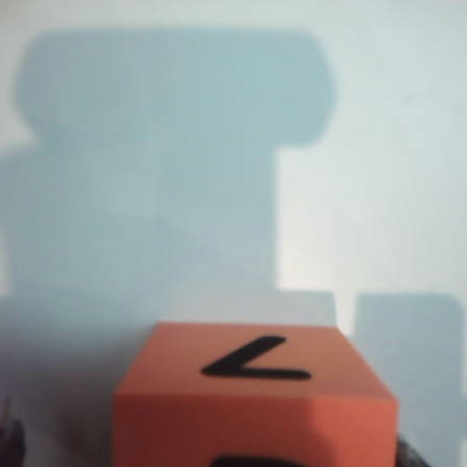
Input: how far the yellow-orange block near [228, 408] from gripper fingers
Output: 1.8 centimetres
